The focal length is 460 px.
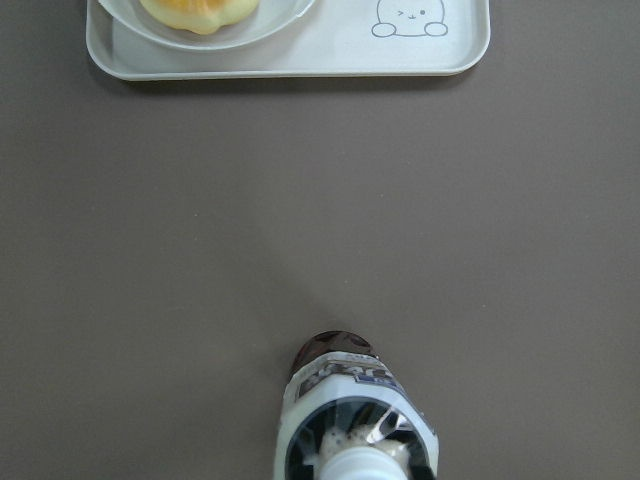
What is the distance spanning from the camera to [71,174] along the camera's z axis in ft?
1.139

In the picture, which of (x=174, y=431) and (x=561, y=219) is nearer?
(x=174, y=431)

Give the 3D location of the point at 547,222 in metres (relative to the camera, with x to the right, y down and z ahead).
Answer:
(0.172, -0.012, 0.351)

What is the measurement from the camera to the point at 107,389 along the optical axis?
331 mm

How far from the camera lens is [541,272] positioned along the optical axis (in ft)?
1.138

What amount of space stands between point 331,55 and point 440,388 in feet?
0.867

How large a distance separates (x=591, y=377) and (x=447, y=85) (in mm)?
245

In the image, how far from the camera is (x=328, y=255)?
1.131ft

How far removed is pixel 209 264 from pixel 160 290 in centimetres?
4.0

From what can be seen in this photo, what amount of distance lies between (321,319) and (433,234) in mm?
105

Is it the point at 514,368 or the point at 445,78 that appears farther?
the point at 445,78

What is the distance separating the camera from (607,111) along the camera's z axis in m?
0.362

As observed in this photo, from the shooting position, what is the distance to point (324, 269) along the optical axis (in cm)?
34.4

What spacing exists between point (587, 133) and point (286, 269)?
0.256 metres

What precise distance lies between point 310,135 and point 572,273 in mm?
224

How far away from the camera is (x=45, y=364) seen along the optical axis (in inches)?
13.07

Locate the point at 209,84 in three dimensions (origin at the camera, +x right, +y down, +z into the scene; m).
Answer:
(-0.086, -0.119, 0.357)

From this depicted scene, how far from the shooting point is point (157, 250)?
0.343 m

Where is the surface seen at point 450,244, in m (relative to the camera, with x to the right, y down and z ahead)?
(0.097, 0.004, 0.348)

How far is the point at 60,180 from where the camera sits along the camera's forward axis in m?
0.346

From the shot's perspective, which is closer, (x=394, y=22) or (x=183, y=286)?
(x=183, y=286)
